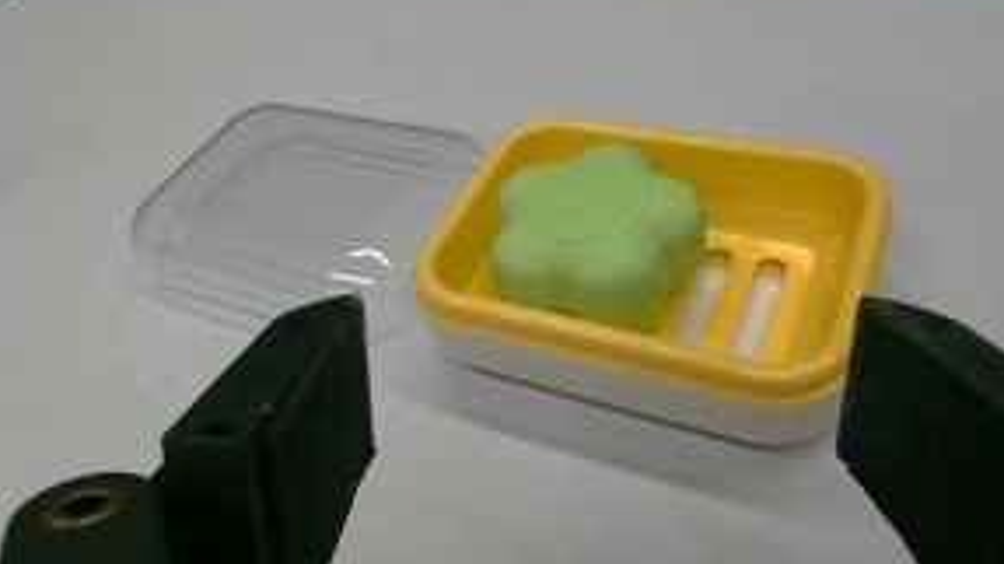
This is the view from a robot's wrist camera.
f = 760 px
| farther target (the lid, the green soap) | lid |
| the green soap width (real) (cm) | 6 |
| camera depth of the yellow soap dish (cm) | 19 |
